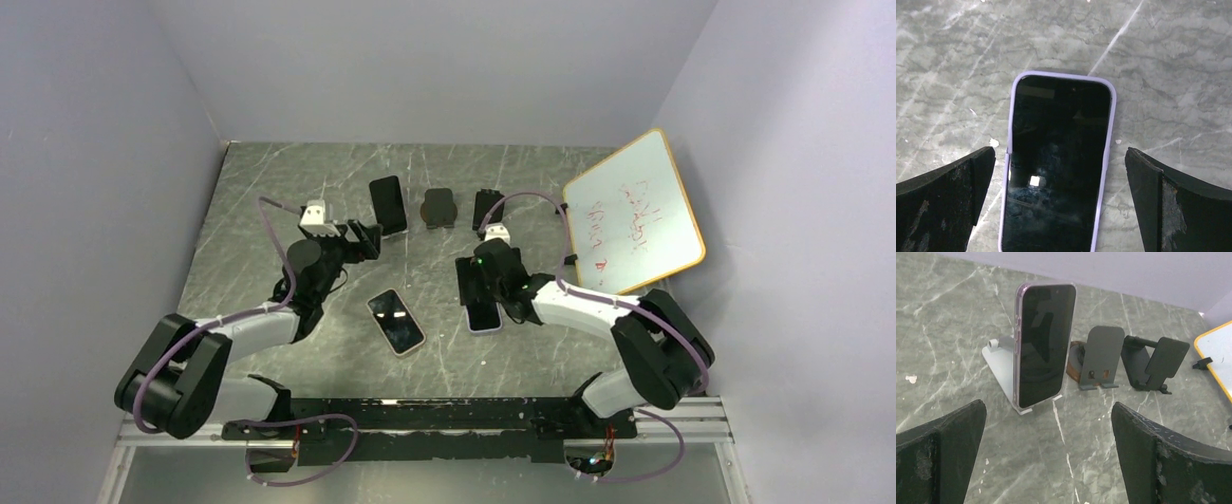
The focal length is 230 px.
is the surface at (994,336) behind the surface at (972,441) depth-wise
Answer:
yep
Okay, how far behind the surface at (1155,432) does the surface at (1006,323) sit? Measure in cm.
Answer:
approx. 28.5 cm
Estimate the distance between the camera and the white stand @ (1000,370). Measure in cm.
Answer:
approx. 31.8 cm
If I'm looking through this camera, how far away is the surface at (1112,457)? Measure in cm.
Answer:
approx. 32.1 cm
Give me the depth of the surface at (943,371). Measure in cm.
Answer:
approx. 28.9 cm
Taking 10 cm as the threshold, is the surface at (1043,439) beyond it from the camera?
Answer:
yep
